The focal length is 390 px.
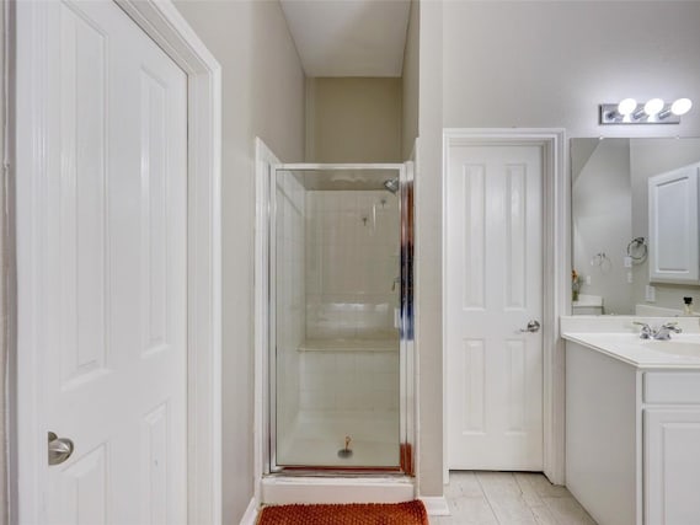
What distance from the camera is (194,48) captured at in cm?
128

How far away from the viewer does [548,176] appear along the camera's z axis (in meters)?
2.33

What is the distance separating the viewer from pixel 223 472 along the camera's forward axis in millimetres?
1534

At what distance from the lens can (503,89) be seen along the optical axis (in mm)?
2325

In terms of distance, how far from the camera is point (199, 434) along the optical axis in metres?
1.40

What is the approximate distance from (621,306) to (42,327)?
2.71 meters

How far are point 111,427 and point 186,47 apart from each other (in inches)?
44.7

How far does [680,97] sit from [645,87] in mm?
224

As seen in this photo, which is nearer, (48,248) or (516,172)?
(48,248)

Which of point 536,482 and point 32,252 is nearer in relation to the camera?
point 32,252

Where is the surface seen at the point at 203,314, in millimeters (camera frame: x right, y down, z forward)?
(-521, 185, 1399)

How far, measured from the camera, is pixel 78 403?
0.90m

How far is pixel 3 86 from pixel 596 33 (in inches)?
112

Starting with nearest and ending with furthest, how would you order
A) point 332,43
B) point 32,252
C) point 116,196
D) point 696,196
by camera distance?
point 32,252 < point 116,196 < point 696,196 < point 332,43

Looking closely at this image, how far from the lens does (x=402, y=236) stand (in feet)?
6.83

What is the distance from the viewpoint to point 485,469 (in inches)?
94.7

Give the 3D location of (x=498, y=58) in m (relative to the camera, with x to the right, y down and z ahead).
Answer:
(0.91, -1.25, 2.33)

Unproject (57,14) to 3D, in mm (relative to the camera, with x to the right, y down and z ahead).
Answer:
(-608, -517, 826)

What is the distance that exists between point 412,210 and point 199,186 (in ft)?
3.57

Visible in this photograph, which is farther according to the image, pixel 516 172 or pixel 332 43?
pixel 332 43

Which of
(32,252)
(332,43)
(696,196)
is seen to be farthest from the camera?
(332,43)

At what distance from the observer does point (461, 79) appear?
234 centimetres

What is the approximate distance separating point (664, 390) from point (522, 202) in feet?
4.12
